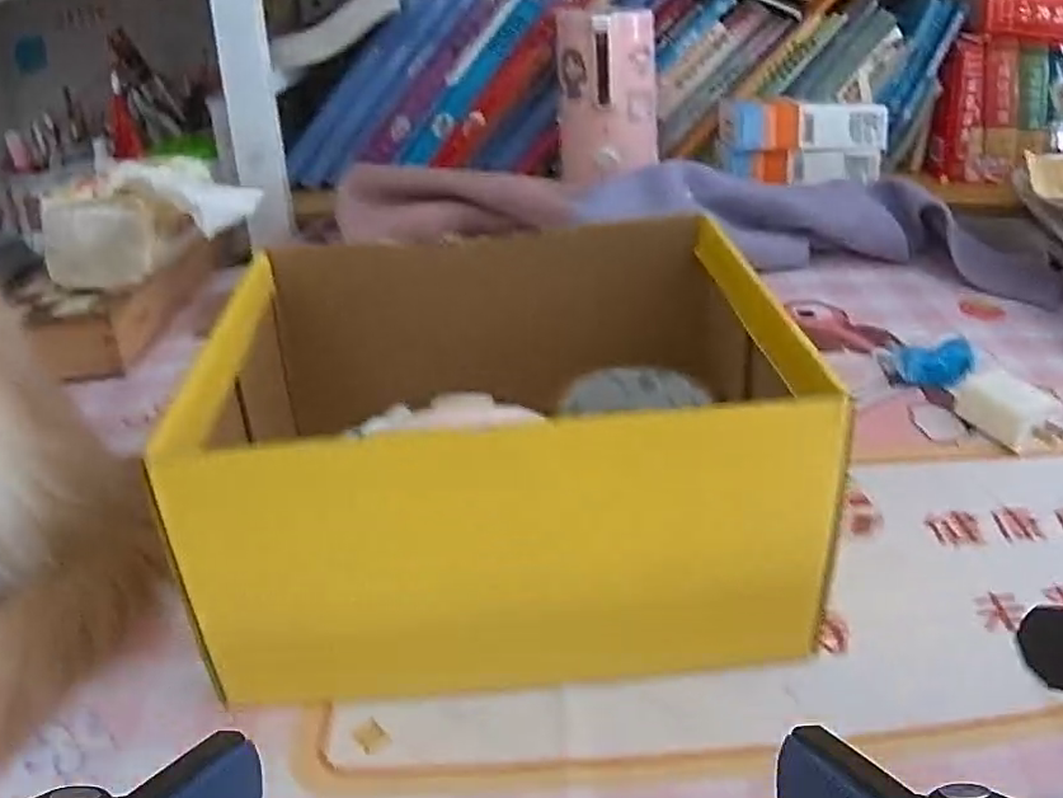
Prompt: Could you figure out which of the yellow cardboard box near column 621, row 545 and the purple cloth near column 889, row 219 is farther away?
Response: The purple cloth is more distant.

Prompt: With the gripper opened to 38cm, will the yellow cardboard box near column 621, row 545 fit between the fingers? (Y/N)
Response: Y

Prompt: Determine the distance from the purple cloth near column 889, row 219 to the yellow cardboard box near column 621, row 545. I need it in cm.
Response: Around 55cm.

